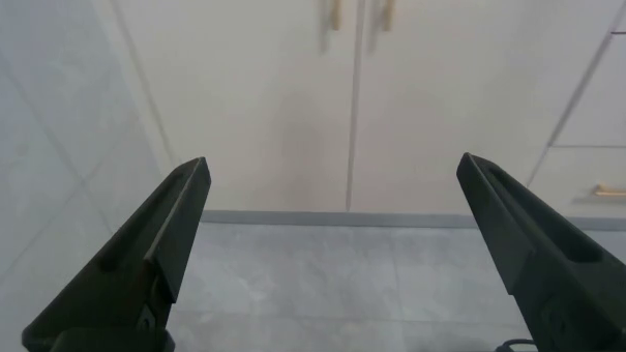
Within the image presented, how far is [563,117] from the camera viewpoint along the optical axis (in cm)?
63.8

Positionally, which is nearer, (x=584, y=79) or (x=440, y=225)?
(x=584, y=79)

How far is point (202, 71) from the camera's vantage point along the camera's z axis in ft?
1.991

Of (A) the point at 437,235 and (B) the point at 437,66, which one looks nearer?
(B) the point at 437,66

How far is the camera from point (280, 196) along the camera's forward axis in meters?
0.803

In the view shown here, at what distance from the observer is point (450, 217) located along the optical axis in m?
0.888

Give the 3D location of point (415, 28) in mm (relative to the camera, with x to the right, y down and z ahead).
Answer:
(166, -239, 543)

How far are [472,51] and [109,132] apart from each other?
0.640 m

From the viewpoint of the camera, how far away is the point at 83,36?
1.690 feet

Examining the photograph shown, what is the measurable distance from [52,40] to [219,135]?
0.309 meters

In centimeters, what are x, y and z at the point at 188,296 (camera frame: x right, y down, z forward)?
(-29.9, 29.1, 78.4)

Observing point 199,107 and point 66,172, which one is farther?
point 199,107

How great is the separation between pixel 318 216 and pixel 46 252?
60.3 cm

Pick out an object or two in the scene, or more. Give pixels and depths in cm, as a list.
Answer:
- white double cabinet doors (261, 106): 64.8 cm

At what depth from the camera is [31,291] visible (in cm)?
43.4

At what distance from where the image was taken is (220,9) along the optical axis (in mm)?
537

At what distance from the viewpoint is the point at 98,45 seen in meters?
0.549

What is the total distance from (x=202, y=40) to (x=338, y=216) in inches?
21.61
